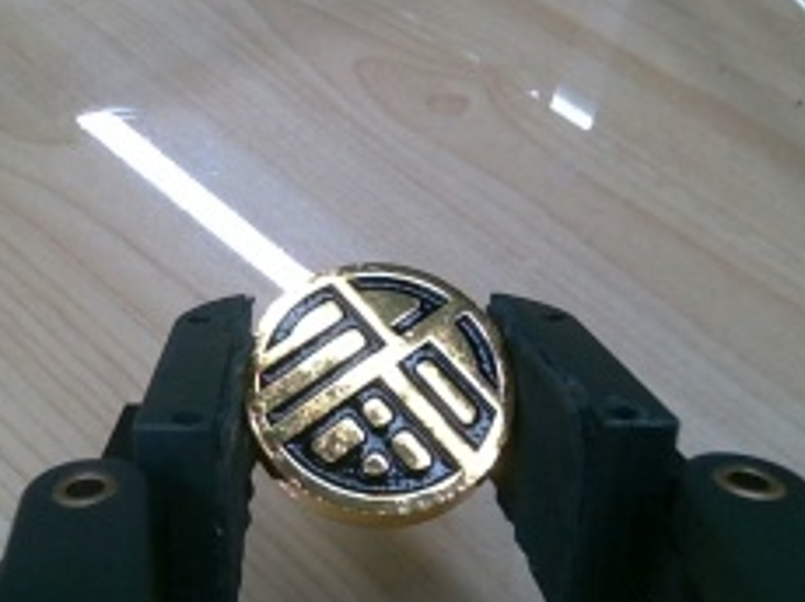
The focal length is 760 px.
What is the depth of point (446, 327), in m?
0.093
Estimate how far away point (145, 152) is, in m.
0.170
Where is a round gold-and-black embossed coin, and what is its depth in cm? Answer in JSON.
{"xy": [379, 393], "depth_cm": 9.0}
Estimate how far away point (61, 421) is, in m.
0.142
